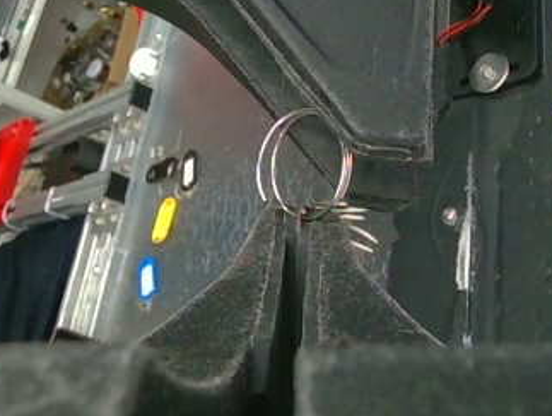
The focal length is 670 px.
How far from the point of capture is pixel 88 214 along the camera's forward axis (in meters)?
0.81

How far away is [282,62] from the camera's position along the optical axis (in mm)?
125

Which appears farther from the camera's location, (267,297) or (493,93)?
(493,93)

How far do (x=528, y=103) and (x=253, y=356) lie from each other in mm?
390

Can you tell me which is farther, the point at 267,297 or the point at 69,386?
the point at 267,297

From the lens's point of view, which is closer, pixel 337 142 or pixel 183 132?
pixel 337 142

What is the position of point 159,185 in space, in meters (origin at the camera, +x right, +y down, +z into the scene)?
(-0.121, -0.025, 0.725)

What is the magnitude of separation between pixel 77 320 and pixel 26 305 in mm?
307

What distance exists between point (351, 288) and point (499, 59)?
385 millimetres

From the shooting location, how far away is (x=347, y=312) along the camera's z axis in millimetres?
87

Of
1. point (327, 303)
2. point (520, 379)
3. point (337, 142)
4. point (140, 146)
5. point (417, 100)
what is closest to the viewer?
point (520, 379)

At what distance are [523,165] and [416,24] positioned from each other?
31.6 centimetres

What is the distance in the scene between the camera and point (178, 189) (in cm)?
69.4

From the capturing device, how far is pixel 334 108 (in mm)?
116

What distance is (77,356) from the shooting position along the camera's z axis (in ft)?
0.11

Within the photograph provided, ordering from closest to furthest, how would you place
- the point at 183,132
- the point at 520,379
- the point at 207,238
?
the point at 520,379
the point at 207,238
the point at 183,132

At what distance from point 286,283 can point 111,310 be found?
642 millimetres

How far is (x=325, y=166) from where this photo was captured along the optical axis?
144 millimetres

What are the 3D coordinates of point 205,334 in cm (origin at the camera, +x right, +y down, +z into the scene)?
(-0.8, 1.5, 8.2)

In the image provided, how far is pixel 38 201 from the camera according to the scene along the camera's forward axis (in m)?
0.89

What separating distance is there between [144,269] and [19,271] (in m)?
0.43

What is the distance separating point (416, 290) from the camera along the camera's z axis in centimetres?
43.5

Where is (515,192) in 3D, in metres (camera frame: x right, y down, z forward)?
(0.148, -0.009, 0.405)
